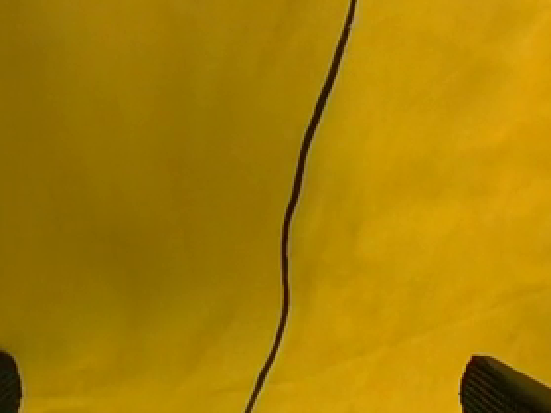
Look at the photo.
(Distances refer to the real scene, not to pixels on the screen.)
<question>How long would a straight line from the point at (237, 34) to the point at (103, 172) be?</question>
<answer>3.3 cm</answer>
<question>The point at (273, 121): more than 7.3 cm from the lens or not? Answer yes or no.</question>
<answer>Yes</answer>
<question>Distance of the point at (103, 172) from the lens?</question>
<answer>13.3 cm</answer>
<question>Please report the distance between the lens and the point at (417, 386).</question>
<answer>20.2 cm</answer>
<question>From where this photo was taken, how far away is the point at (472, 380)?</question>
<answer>14.1 cm</answer>
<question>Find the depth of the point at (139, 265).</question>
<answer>14.5 cm</answer>
